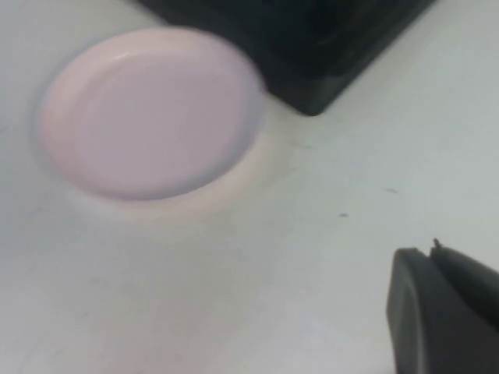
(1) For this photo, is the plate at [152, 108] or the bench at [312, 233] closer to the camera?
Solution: The bench.
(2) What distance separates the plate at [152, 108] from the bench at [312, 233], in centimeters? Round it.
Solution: 18 cm.
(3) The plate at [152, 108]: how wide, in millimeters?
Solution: 195 mm.
